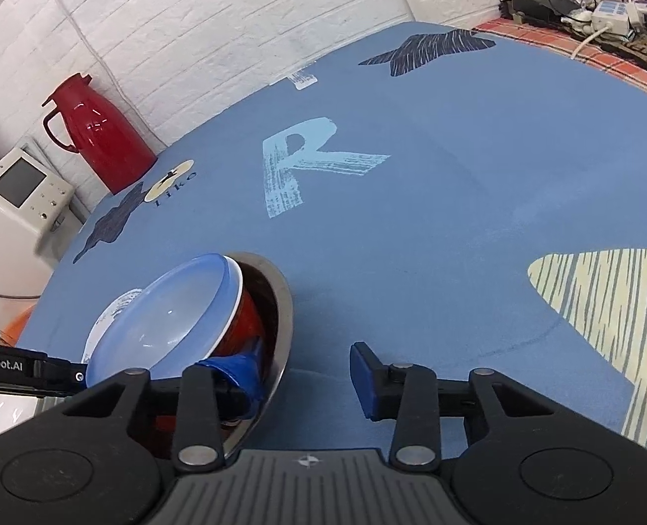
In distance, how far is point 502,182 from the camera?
21.9 cm

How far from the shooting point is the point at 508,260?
0.591ft

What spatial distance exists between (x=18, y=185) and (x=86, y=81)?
301 mm

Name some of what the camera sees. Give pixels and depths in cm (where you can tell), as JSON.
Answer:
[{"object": "red thermos", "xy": [99, 137], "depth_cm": 67.1}, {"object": "red bowl", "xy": [243, 321]}, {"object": "tablecloth", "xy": [435, 212], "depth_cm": 23.1}]

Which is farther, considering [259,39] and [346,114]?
[259,39]

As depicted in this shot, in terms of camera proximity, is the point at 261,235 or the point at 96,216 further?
the point at 96,216

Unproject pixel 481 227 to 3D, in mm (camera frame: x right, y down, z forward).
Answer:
(93, -20, 204)

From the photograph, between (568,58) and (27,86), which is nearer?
(568,58)

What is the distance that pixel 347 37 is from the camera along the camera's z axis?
2.381ft

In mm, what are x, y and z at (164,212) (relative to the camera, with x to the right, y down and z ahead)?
(-217, -68, 471)

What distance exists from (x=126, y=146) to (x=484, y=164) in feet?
2.447

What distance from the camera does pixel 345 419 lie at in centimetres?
16.2

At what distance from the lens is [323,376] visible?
7.31 inches

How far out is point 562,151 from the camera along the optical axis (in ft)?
0.691

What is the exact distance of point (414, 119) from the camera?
13.03 inches

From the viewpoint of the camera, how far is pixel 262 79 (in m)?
0.764

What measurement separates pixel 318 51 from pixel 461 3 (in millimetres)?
377

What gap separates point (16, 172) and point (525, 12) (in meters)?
1.260
